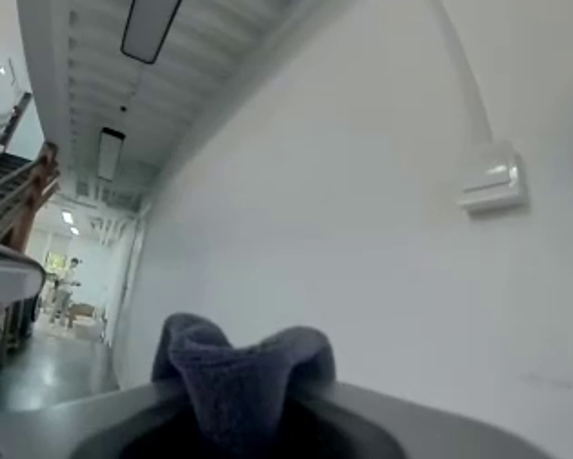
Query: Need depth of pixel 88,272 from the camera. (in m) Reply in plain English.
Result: Roughly 4.23 m from the viewpoint.
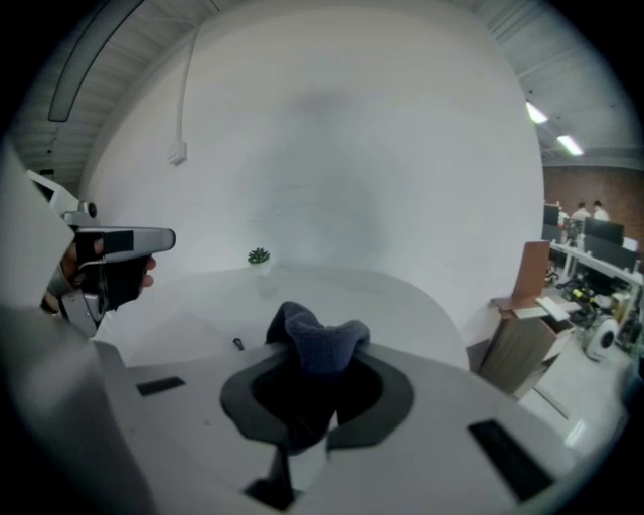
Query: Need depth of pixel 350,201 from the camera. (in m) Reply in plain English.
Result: Roughly 0.49 m from the viewpoint.
